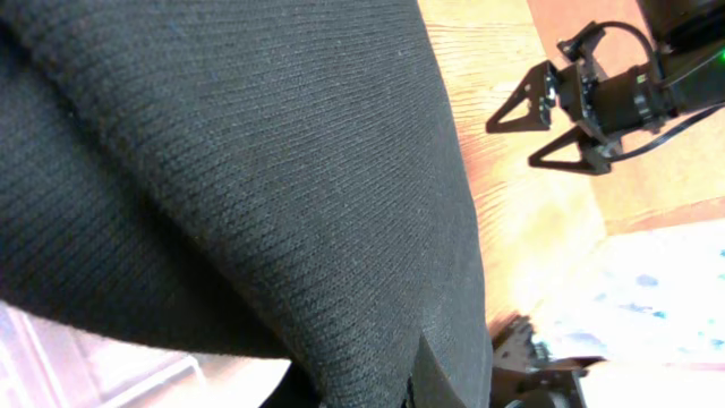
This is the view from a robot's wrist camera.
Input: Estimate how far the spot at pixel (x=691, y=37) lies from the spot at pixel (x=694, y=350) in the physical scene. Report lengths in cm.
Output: That's roughly 86.5 centimeters.
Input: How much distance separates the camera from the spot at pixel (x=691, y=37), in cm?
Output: 30.7 centimeters or so.
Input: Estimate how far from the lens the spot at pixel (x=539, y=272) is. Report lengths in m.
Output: 0.646 meters from the camera.
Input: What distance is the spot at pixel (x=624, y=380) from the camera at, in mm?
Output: Looks like 323 millimeters.
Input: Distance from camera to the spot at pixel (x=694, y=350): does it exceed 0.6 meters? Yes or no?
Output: yes
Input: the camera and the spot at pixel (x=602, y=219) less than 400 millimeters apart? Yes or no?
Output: no
